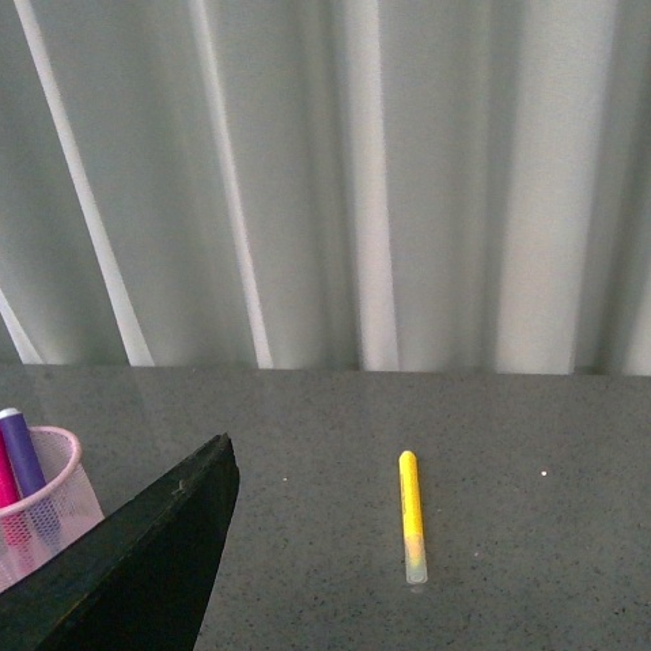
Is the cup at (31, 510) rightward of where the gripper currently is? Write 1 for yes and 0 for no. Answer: 0
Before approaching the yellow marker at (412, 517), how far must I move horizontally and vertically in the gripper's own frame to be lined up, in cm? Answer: Left by 0.3 centimetres, then down by 28.3 centimetres.
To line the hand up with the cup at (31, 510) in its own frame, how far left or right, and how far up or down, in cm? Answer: Left by 24.4 centimetres, then down by 19.6 centimetres.
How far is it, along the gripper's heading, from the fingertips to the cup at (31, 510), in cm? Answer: 16.0 centimetres.
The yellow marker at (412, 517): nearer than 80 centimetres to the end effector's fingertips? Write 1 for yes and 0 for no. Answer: 1
